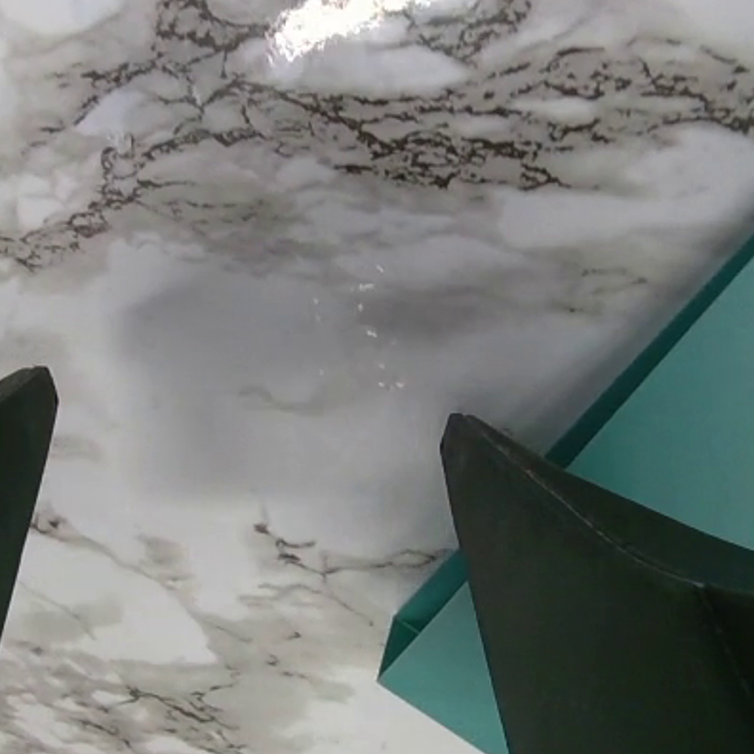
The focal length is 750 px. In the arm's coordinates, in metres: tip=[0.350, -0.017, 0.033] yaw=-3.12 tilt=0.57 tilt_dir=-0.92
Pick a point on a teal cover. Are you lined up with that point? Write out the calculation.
Teal cover: pixel (730, 429)
Going straight down, the gripper lands at: (268, 391)
Offset right in the image ≈ 0.086 m
Offset up in the image ≈ 0.013 m (measured in the arm's xy plane; from this camera angle, the point appears below the landing spot)
Image right, in the arm's axes = (cos(yaw), sin(yaw)) = (cos(-3.12), sin(-3.12)) = (-1.000, -0.022)
Image up, in the arm's axes = (-sin(yaw), cos(yaw)) = (0.022, -1.000)
Move = offset right × image right + offset up × image up = 0.086 × (-1.000, -0.022) + 0.013 × (0.022, -1.000) = (-0.086, -0.015) m
Target = tip + move = (0.350, -0.017) + (-0.086, -0.015) = (0.264, -0.032) m
Length of the move = √((-0.086)² + (-0.015)²) = 0.087 m
Lined up (within 0.02 m)? 0.087 ≥ 0.02, so no
